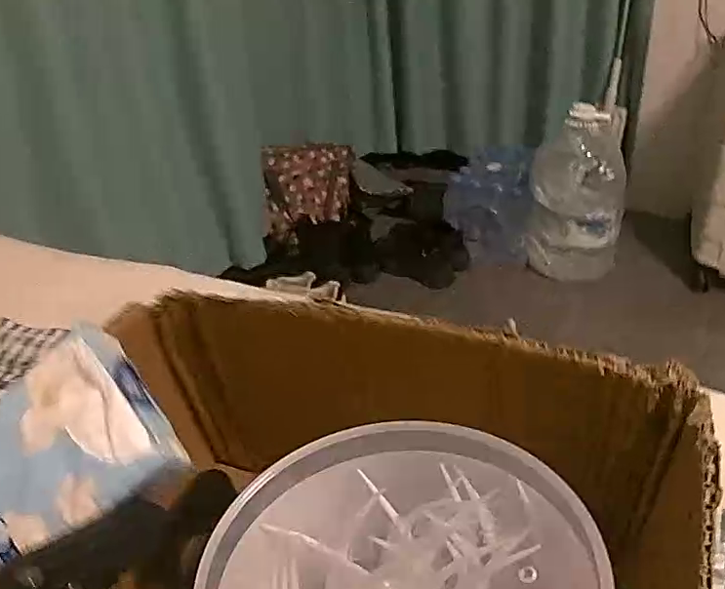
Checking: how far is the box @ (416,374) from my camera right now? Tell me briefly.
About 0.26 m from the camera.
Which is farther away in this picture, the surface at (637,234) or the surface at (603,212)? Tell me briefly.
the surface at (637,234)
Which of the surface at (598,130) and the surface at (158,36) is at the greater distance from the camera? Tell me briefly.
Looks like the surface at (598,130).
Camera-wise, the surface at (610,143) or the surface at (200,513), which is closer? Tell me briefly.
The surface at (200,513), it seems.
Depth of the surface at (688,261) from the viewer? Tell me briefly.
Somewhere near 1.59 m.
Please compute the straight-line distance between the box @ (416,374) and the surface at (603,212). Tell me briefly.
Just about 1.31 m.
